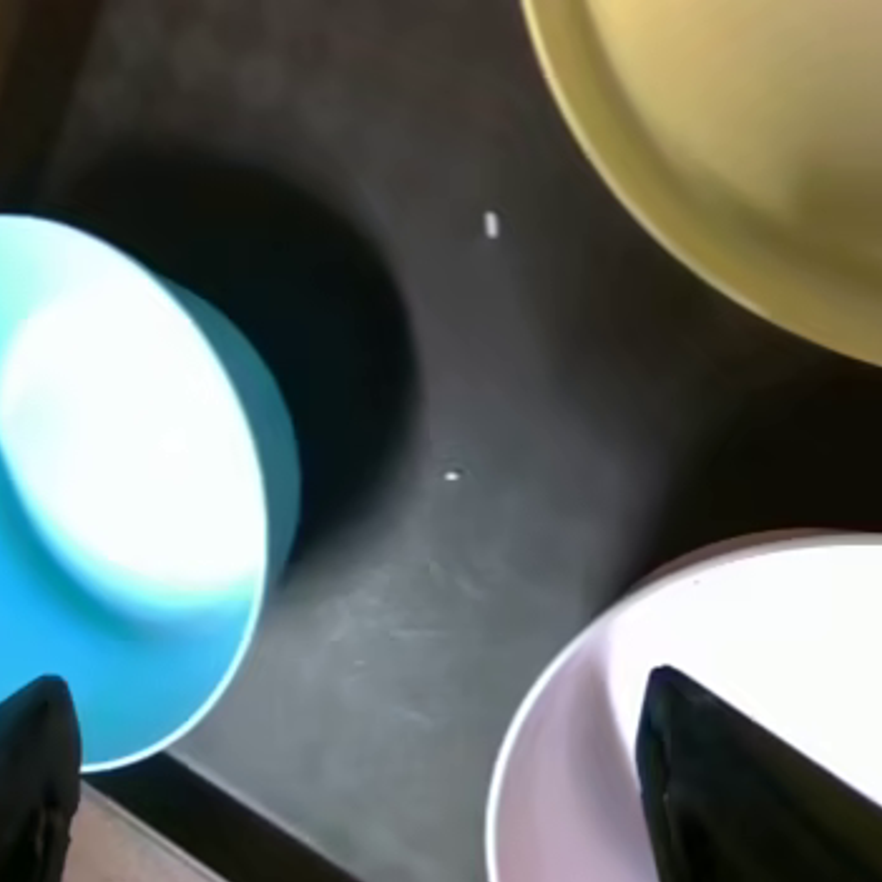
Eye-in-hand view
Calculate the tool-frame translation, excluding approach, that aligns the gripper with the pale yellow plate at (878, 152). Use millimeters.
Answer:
99 millimeters right, then 59 millimeters up.
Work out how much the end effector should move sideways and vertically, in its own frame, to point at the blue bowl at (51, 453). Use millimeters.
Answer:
79 millimeters left, then 21 millimeters down.
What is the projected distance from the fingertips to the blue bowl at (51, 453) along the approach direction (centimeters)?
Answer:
Approximately 12.6 centimeters.
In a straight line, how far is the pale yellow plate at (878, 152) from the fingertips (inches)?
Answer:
Approximately 5.7 inches.
